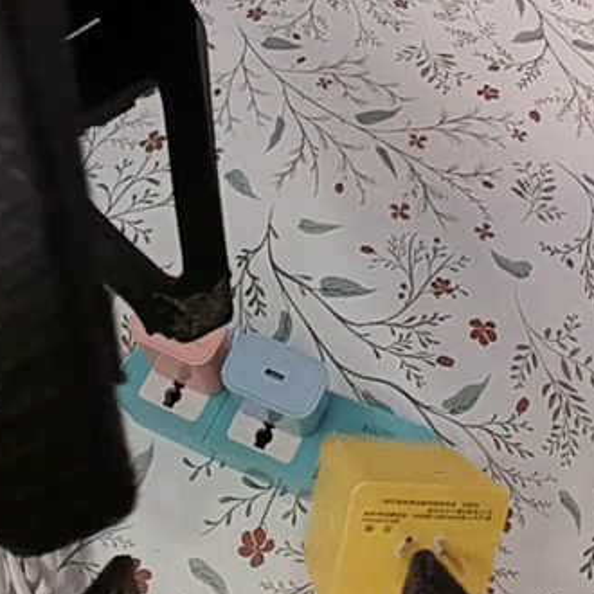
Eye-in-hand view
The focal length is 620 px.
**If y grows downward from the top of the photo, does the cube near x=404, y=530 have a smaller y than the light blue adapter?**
no

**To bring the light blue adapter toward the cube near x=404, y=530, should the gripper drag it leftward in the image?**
no

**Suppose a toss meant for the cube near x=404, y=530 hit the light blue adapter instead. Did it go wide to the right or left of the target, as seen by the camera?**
left

